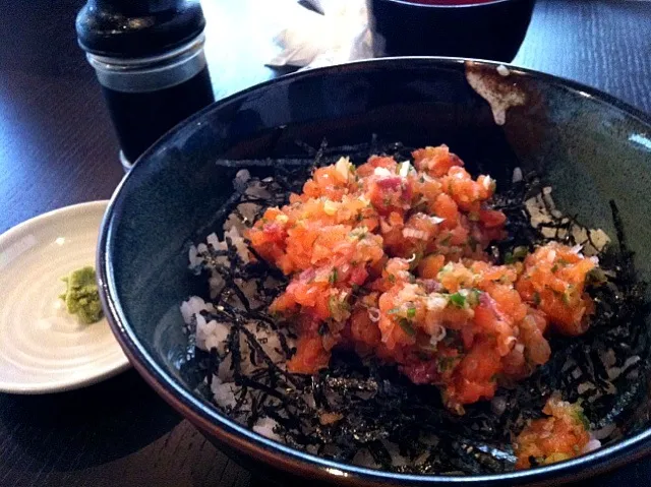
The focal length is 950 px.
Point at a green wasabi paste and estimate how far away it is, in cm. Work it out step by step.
Pixel: (82, 295)
Endpoints: (76, 270), (90, 323)
Size in pixels = √((90 − 76)² + (323 − 270)²) = 55 px
Real size ≈ 2.0 cm
Depth = focal length × real size ÷ size in pixels = 950 × 2.0 ÷ 55 = 34.5 cm
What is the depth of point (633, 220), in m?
0.316
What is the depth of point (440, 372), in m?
0.284
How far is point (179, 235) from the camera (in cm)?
32.1
